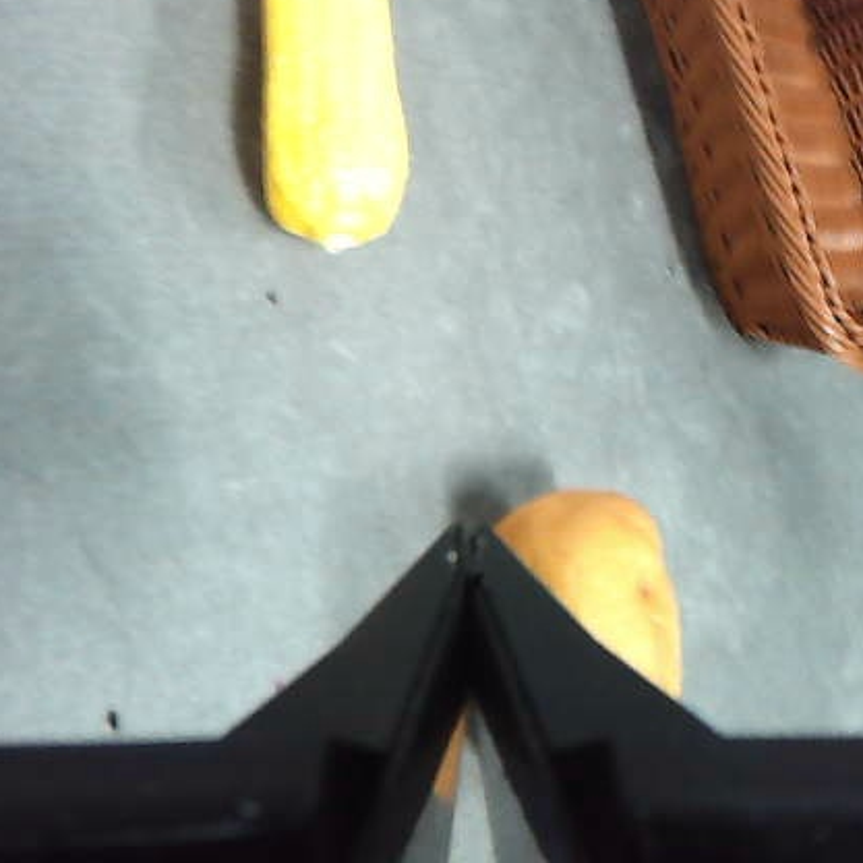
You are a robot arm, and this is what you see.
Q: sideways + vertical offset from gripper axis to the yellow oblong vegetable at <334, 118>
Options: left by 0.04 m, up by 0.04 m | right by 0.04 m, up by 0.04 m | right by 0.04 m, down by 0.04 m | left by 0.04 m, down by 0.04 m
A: left by 0.04 m, up by 0.04 m
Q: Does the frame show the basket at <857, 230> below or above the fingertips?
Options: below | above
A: above
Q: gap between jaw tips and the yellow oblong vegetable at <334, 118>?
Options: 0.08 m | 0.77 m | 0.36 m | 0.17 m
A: 0.17 m
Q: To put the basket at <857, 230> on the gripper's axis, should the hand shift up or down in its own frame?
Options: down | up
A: down
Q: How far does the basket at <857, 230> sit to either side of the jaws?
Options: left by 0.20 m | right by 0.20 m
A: right by 0.20 m
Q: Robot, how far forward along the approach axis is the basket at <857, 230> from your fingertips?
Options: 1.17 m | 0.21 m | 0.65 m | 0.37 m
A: 0.37 m
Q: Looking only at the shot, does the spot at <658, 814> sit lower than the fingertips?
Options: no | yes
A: yes
